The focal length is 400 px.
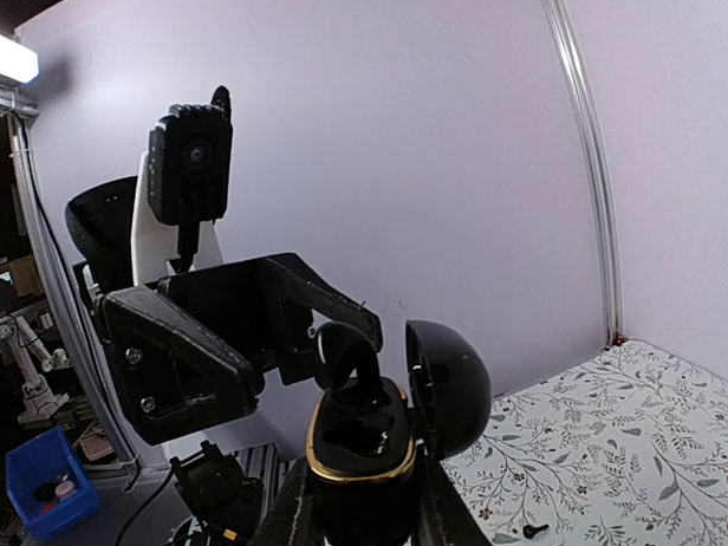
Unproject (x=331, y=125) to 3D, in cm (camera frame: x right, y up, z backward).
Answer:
(-5.2, 23.3, -61.1)

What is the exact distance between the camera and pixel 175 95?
0.561m

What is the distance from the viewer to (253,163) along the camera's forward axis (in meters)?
0.603

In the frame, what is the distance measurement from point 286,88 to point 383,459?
0.625 metres

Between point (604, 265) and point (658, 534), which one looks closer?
point (658, 534)

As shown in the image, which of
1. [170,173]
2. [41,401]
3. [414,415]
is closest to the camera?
[414,415]

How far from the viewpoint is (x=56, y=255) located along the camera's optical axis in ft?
1.857

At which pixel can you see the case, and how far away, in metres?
(361,459), 0.073 metres

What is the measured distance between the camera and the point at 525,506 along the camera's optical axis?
413 millimetres

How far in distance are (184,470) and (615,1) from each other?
94.8cm

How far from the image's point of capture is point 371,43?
0.593 metres

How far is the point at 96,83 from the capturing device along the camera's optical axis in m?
0.530

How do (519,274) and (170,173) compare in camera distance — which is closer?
(170,173)

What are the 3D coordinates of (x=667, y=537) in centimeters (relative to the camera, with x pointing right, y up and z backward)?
(32.5, -28.5, -28.2)

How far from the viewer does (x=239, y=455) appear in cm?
67.9

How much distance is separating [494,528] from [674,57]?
0.698 meters

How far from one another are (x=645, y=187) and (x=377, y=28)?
0.539 m

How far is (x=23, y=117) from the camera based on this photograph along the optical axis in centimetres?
49.8
